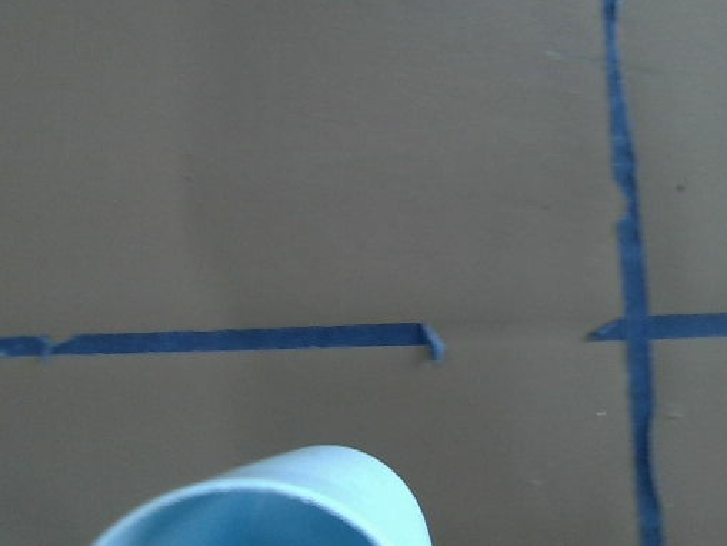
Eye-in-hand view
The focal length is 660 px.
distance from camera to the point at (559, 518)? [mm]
approximately 278 mm

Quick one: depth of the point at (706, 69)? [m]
approximately 0.26 m

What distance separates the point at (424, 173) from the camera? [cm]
approximately 28 cm

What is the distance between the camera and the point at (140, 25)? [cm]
approximately 30 cm

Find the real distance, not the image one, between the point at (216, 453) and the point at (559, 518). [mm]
approximately 151 mm

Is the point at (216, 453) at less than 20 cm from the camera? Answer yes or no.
no

